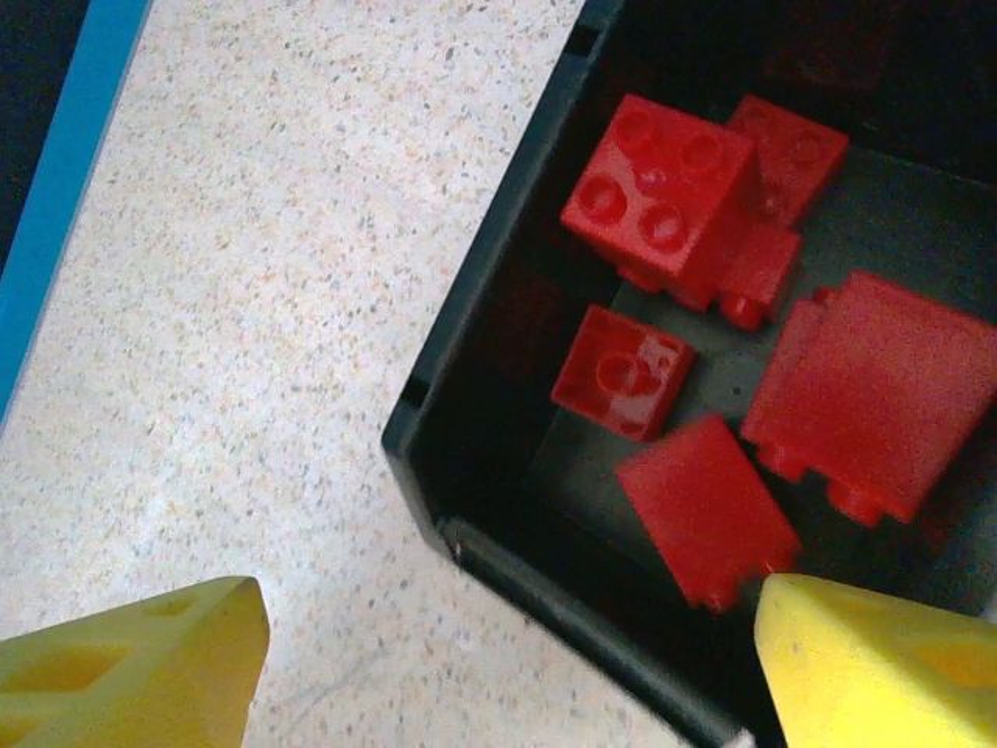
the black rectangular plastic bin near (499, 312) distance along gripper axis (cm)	7.6
